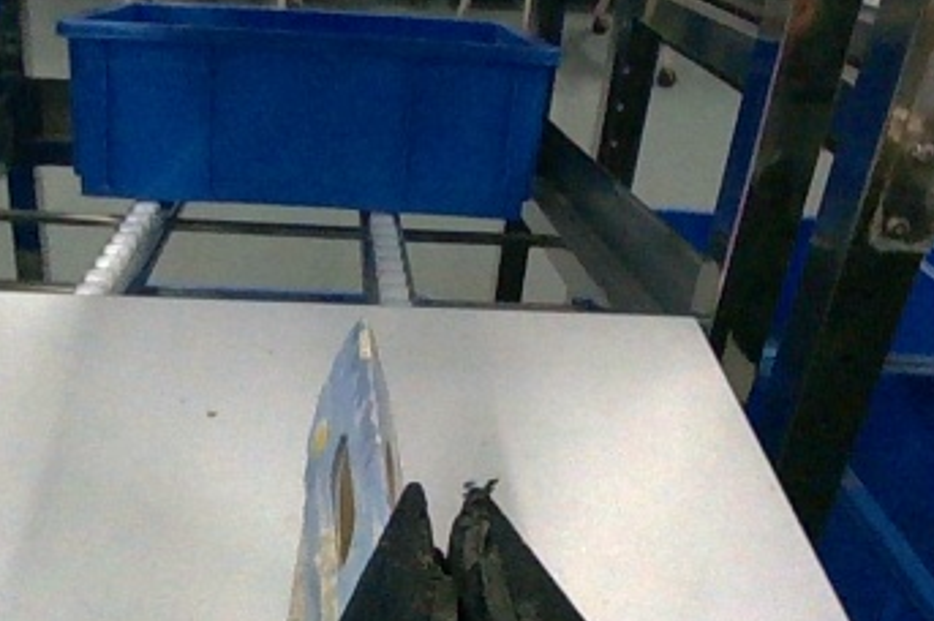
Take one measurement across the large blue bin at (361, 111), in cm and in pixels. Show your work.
Real size ≈ 45.6 cm
Endpoints: (71, 97), (544, 121)
Size in the image = √((544 − 71)² + (121 − 97)²) = 474 px
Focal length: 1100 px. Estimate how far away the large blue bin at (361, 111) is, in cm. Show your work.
Distance = focal length × real size ÷ size in the image = 1100 × 45.6 ÷ 474 = 105.8 cm
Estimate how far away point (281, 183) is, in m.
1.075
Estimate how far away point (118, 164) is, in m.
1.077
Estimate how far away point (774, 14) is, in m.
0.600
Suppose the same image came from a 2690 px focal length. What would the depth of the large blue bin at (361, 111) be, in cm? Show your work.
Distance = focal length × real size ÷ size in the image = 2690 × 45.6 ÷ 474 = 258.8 cm
